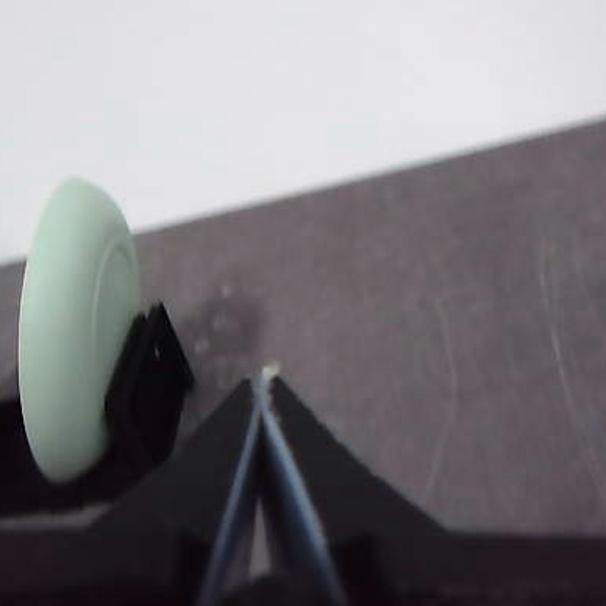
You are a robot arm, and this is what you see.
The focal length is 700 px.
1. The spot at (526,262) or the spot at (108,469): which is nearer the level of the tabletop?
The spot at (526,262) is lower.
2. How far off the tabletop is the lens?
The camera is at 32.4 cm.
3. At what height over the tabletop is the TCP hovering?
The drop is 23.9 cm.
